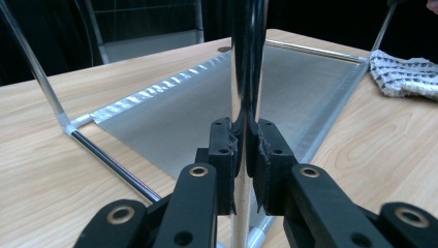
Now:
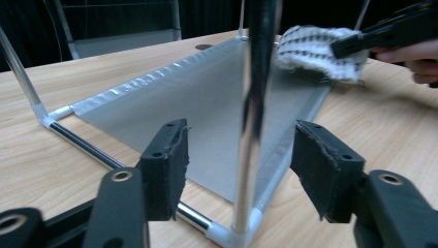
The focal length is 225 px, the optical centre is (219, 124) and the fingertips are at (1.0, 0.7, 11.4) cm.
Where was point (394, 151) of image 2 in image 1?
[418, 157]
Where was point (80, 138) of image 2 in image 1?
[95, 147]
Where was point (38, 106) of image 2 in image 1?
[61, 116]
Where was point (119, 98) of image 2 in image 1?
[135, 106]
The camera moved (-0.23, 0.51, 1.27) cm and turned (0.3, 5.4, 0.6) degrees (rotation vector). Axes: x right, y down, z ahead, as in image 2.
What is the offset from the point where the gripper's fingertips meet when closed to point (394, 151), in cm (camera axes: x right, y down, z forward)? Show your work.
Match in image 1: (418, 157)
Lens distortion: small
With the camera's turn undone = (418, 157) rotated by (-0.3, -5.4, -0.6) degrees = (383, 154)
Disparity in x = 383 − 394 = -11 px
Pixels from centre = 383 − 219 = 164 px
Depth = (focal length × move right − pixels from centre × move ahead) ÷ disparity = (225 × (-0.23) − 164 × 1.27) ÷ (-11) = (-51.75 − 208.28) ÷ (-11) = -260.03 ÷ (-11) = 23.6 cm
Right of the camera ≈ 18.5 cm
Down from the camera ≈ 2.9 cm
From the fingertips = (right, down, depth) − fingertips = (18.5, 2.9, 23.6) − (1.0, 0.7, 11.4) = (17.5, 2.2, 12.2) cm
Between the fingers? no
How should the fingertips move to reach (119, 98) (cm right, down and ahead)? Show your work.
Match in image 1: (135, 106)
Lens distortion: small
With the camera's turn undone = (135, 106) rotated by (-0.3, -5.4, -0.6) degrees = (110, 107)
Disparity in x = 110 − 119 = -9 px, too small to triangulate
Estimated depth ≈ 32.0 cm
Right of the camera = (x − centre x) × depth ÷ focal length = (119 − 219) × 32.0 ÷ 225 = -14.2 cm
Down from the camera = (y − centre y) × depth ÷ focal length = (98 − 124) × 32.0 ÷ 225 = -3.7 cm
From the fingertips = (right, down, depth) − fingertips = (-14.2, -3.7, 32.0) − (1.0, 0.7, 11.4) = (-15.2, -4.4, 20.6) cm
Between the fingers? no
